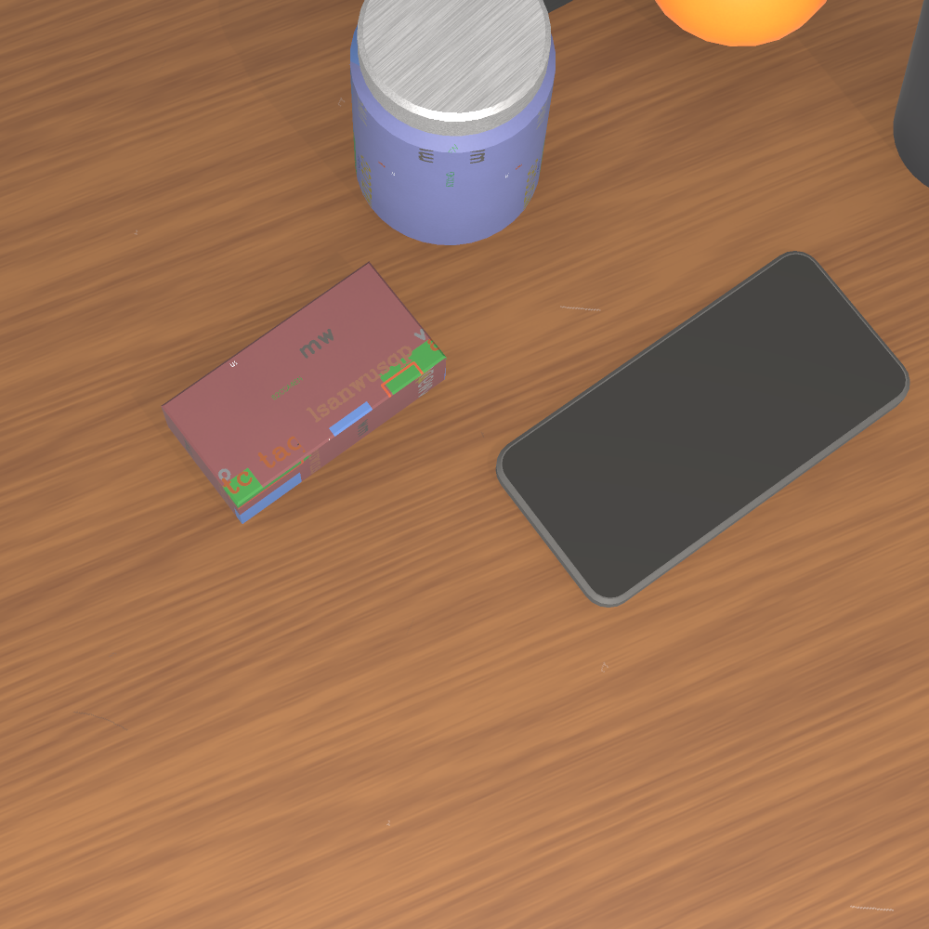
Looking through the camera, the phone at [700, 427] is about 30.1 in away.
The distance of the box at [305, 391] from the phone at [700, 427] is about 5.7 in.
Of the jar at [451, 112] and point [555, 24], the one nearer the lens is the jar at [451, 112].
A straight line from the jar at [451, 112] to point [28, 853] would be 11.4 in long.
